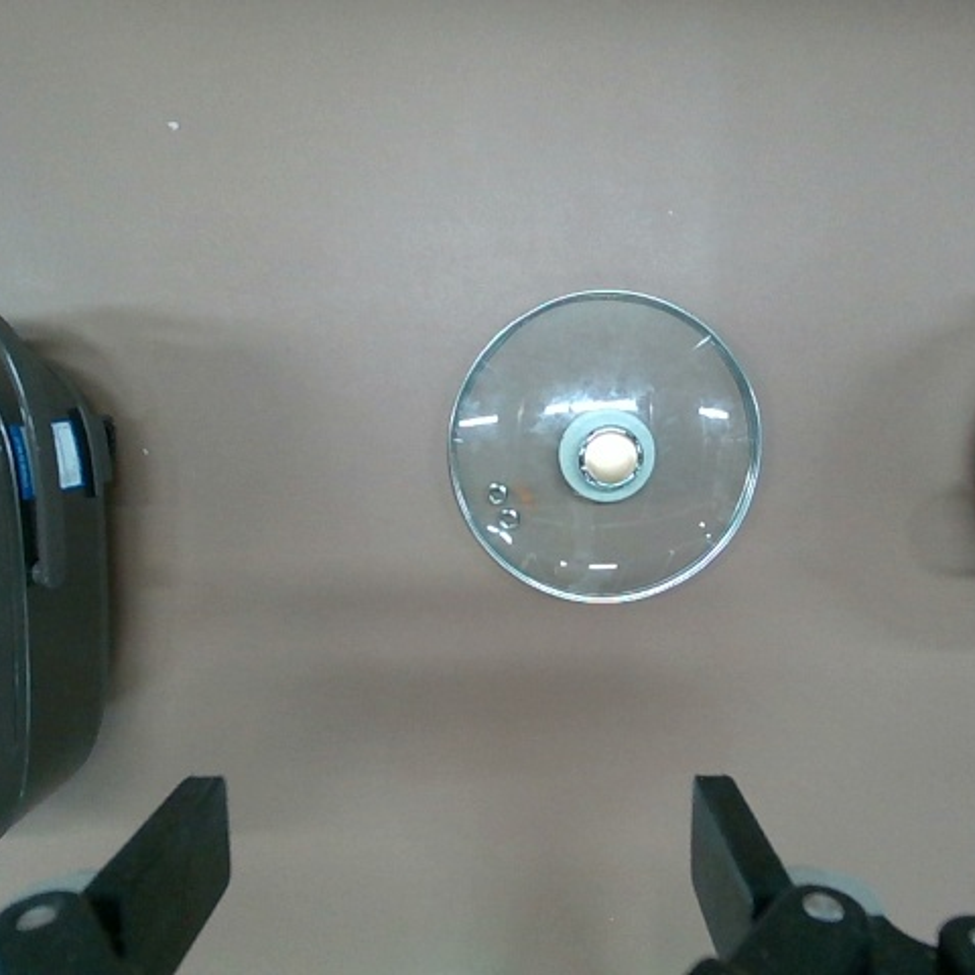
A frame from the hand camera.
- Give your best guess for how wide the lid at <602, 437> is.
A. 0.493 meters B. 0.237 meters
- B. 0.237 meters
